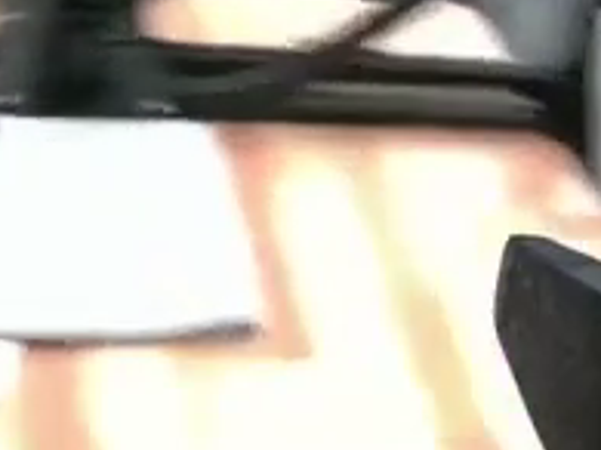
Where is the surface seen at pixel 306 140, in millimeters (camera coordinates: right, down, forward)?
(2, -62, 747)

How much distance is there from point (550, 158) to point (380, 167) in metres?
0.134

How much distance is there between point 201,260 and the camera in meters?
0.612

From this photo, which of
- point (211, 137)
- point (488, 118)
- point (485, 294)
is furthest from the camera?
point (488, 118)

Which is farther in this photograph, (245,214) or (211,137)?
(211,137)

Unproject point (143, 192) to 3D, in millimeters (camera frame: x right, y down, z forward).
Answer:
(-101, -20, 642)

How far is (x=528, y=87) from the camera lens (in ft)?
2.702

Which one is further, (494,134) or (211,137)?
(494,134)

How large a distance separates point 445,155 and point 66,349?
0.339 metres

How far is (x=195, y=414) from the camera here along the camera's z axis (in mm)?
543

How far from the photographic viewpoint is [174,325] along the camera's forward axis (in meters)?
0.572

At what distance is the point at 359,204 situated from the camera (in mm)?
706

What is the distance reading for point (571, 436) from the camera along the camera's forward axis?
0.106m

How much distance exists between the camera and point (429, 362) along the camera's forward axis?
613 mm

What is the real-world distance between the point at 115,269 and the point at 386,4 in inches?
10.69

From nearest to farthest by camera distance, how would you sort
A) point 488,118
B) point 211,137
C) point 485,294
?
point 485,294, point 211,137, point 488,118

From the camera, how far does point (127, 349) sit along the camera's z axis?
1.843ft

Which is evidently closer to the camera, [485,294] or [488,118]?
[485,294]

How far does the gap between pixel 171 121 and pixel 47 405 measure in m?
0.250

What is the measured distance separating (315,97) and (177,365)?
0.275 metres

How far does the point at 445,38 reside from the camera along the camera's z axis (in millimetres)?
865

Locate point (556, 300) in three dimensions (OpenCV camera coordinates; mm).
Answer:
(24, 7, 106)

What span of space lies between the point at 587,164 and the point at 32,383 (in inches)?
17.76
